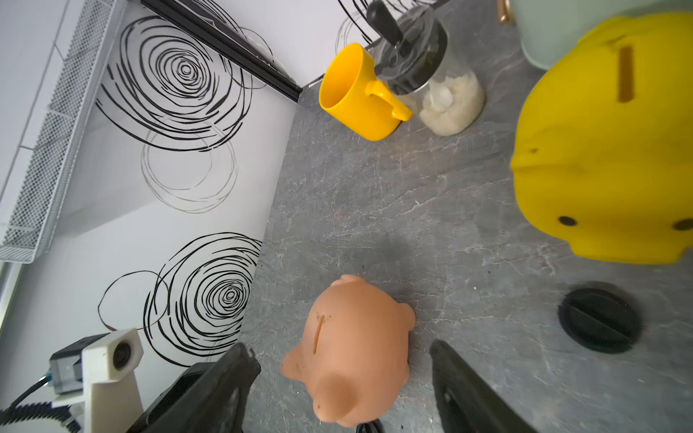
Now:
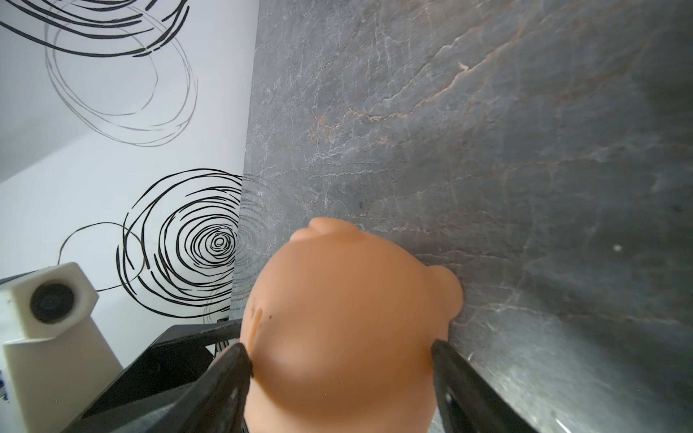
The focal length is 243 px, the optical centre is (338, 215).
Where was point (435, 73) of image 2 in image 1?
[404, 202]
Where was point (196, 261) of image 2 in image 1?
[208, 311]
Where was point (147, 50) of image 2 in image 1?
[209, 147]
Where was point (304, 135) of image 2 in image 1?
[323, 219]
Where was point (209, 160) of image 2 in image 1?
[235, 226]
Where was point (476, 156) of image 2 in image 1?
[423, 245]
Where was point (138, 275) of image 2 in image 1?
[158, 320]
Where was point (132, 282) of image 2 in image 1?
[152, 327]
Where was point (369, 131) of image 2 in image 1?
[369, 224]
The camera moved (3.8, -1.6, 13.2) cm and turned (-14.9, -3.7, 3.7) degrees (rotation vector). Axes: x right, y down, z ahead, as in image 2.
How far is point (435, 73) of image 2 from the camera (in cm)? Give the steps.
In image 1: (404, 202)
Lens distortion: small, but non-square pixels can throw off triangulation
Depth ≈ 15.2 cm
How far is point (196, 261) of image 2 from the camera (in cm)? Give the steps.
In image 1: (208, 311)
Lens distortion: small
With the camera's turn undone = (208, 311) rotated by (14.9, 3.7, -3.7) degrees = (239, 248)
Shift in x = 239 − 196 = 43 px
Pixels from centre = 239 − 338 = -99 px
Depth = (focal length × move right − pixels from centre × move ahead) ÷ shift = (243 × 3.8 − (-99) × 13.2) ÷ 43 = (923.4 − (-1306.8)) ÷ 43 = 2230.2 ÷ 43 = 51.9 cm
